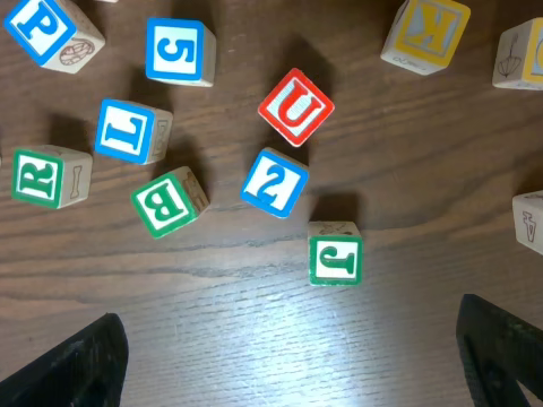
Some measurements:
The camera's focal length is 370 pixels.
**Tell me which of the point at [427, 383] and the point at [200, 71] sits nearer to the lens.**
the point at [200, 71]

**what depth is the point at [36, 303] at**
263 millimeters

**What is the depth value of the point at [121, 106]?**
198 millimeters

